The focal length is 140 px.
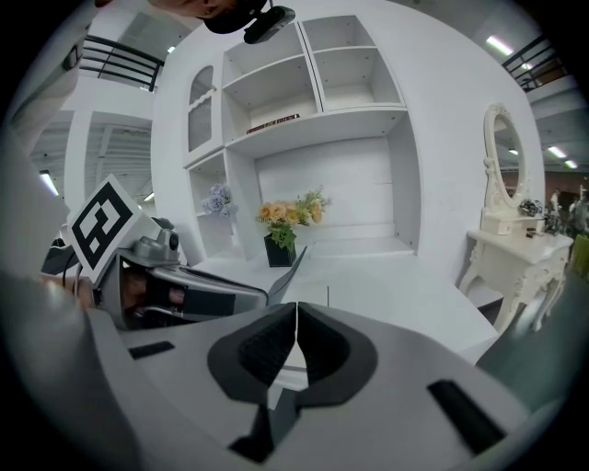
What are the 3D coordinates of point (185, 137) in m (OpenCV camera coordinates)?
(-0.580, -0.516, 0.521)

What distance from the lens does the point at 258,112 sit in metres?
0.63

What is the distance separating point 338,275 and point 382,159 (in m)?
0.59

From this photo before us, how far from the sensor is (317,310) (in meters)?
0.09

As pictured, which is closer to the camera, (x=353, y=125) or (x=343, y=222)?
(x=353, y=125)

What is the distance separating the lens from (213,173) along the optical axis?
73.4cm

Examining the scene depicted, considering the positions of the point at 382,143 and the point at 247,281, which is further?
the point at 382,143

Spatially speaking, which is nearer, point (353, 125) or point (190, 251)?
point (353, 125)

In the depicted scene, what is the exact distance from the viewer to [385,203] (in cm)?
61.3

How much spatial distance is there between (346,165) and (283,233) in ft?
1.59

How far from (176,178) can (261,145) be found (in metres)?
0.99

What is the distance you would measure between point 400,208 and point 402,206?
0.02m

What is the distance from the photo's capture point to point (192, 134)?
1.690ft

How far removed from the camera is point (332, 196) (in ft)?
2.21

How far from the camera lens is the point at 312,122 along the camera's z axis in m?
0.41

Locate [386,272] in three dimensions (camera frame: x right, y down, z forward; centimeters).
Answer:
(27.0, 11.1, 37.2)

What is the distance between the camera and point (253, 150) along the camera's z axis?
23.25 inches

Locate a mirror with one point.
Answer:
[507, 152]
